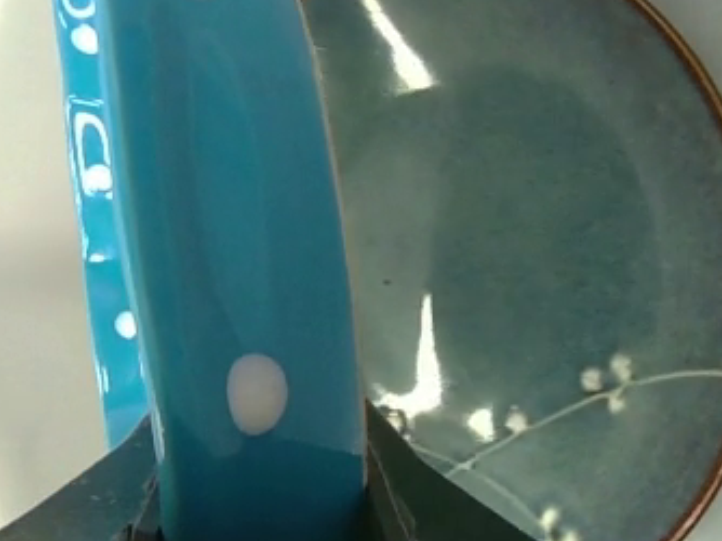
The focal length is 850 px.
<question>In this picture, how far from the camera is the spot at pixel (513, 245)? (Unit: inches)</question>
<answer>About 10.5 inches from the camera.</answer>
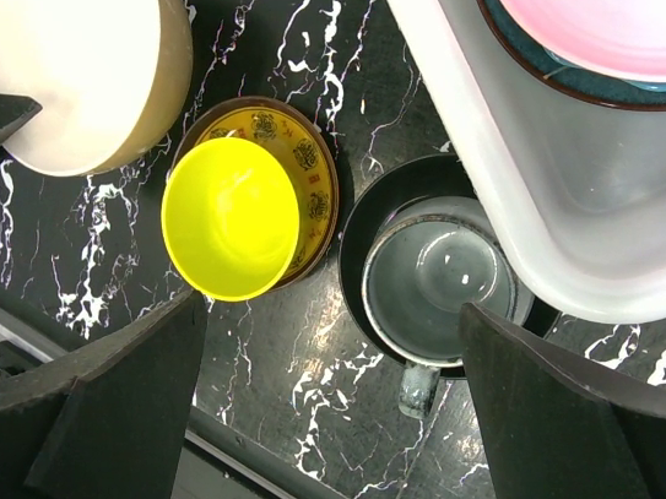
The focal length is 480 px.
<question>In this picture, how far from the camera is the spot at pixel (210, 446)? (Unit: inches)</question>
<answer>About 17.3 inches from the camera.</answer>
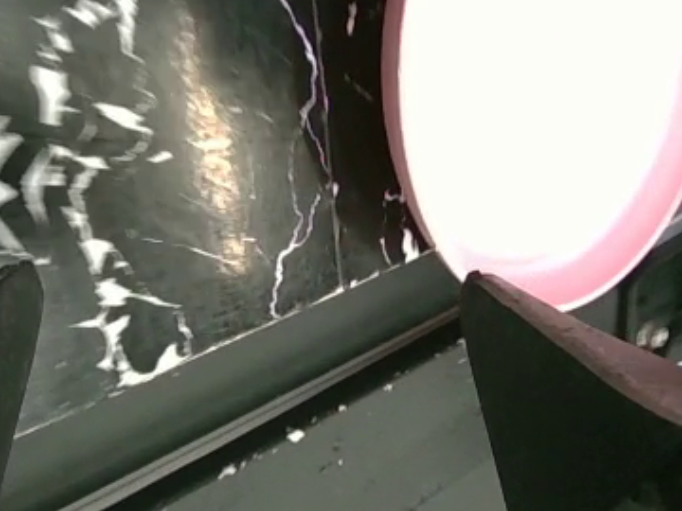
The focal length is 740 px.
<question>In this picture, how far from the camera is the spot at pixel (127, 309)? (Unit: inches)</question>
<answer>About 8.1 inches from the camera.</answer>
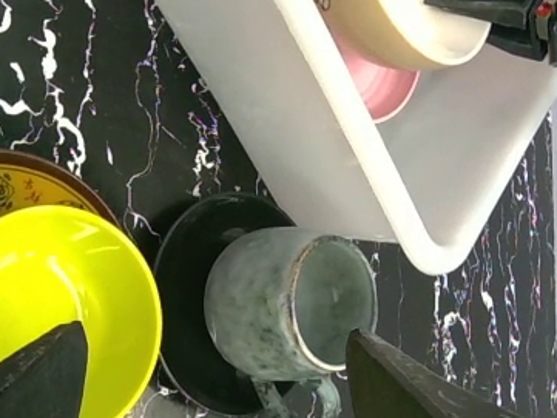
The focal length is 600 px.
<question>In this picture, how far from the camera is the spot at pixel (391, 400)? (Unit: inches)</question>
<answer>About 4.4 inches from the camera.</answer>
